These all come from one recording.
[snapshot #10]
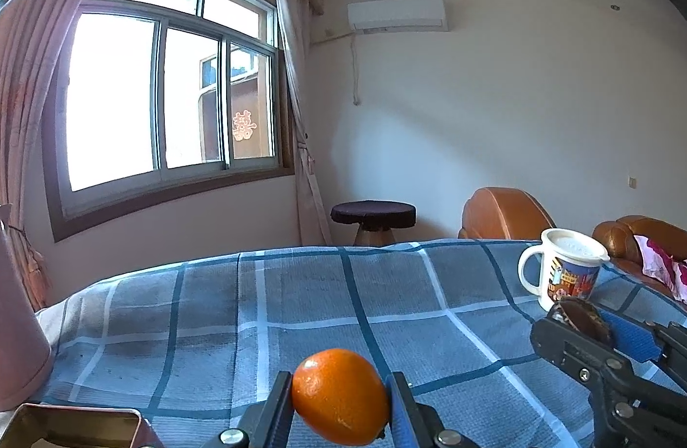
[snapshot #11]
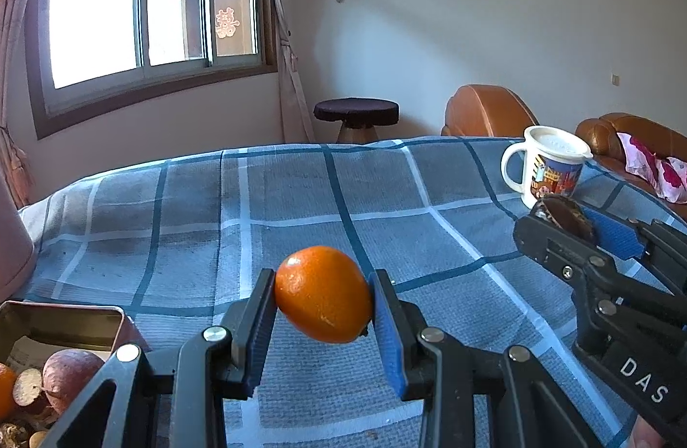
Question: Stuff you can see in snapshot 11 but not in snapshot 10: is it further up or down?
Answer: down

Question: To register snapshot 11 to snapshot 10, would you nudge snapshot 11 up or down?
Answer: down

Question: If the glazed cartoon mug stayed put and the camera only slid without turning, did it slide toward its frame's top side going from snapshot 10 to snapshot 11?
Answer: no

